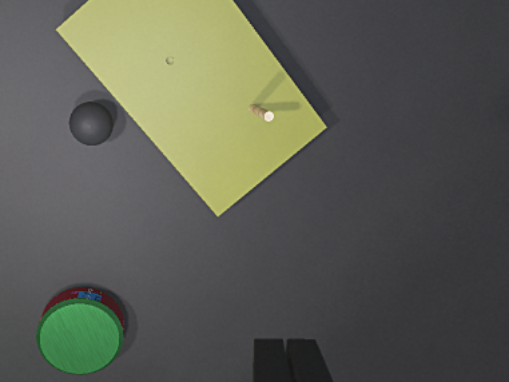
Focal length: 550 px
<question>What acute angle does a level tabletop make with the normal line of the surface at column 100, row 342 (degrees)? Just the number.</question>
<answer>90</answer>
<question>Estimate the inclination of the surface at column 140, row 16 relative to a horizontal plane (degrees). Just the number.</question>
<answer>0</answer>
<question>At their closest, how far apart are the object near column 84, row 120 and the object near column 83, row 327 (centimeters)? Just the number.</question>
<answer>14.9</answer>
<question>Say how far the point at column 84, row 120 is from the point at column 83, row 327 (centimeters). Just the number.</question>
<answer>20.3</answer>
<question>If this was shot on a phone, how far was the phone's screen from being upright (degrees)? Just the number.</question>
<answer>72</answer>
